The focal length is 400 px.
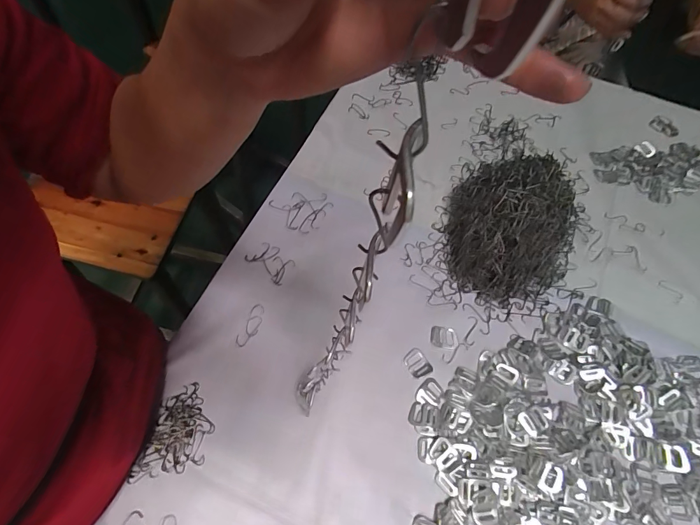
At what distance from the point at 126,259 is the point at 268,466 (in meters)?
0.46

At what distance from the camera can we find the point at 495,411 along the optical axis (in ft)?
1.50

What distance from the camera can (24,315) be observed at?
0.20 meters

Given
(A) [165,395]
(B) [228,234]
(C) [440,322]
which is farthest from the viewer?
(B) [228,234]

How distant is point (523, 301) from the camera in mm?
539

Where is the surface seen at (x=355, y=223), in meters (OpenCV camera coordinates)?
(0.005, -0.055, 0.568)

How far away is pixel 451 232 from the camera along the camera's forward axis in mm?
577

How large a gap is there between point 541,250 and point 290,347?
0.32m

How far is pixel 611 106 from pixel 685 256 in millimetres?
293

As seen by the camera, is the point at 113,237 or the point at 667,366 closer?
the point at 667,366

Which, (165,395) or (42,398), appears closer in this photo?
(42,398)

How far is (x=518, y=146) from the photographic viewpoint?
0.69m

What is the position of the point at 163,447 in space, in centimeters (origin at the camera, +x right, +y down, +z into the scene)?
(-19.9, 19.6, 40.2)

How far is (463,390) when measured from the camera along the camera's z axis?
1.542ft

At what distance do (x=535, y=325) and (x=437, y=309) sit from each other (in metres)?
0.12

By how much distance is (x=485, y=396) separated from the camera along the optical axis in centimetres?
46.8

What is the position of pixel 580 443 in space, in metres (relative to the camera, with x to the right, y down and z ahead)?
(0.249, 0.198, 0.459)

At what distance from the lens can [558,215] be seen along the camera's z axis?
49.9cm

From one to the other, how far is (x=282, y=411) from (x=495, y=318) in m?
0.29

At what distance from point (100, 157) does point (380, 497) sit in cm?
40.5

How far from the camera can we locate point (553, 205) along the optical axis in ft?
1.59

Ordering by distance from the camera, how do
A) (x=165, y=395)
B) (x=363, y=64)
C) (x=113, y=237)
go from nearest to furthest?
(x=363, y=64), (x=165, y=395), (x=113, y=237)

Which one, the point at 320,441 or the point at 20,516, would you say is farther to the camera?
the point at 320,441
